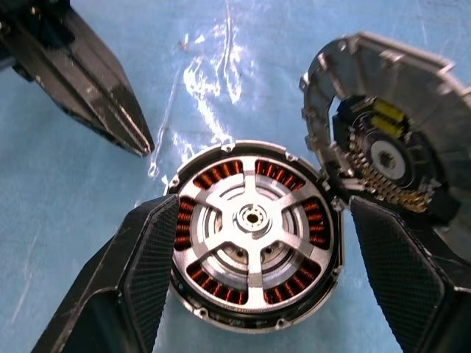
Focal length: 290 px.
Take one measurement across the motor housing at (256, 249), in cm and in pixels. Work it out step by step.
True span ≈ 9.4 cm
Endpoints: (250, 140), (261, 332)
Span in pixels = √((261 - 250)² + (332 - 140)²) = 192 px
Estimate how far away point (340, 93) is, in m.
0.11
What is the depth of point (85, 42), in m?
0.12
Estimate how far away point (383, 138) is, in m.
0.10
